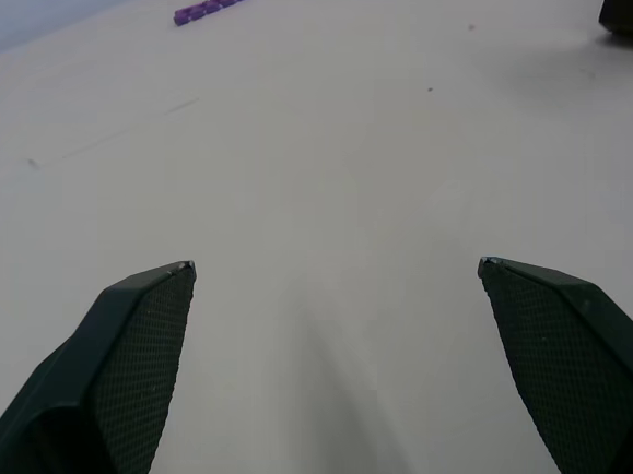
Q: Give me the range from the camera to pixel (401, 433). Answer in a sentence.
A: Pixel (401, 433) is at a depth of 14.8 centimetres.
Q: Give me the range from the camera to pixel (140, 459). Answer in a sentence.
A: Pixel (140, 459) is at a depth of 6.7 centimetres.
Q: Give me the range from the camera to pixel (268, 406). Answer in a sentence.
A: Pixel (268, 406) is at a depth of 16.5 centimetres.
Q: Give me the range from the camera to pixel (332, 321). Answer in a sentence.
A: Pixel (332, 321) is at a depth of 18.5 centimetres.
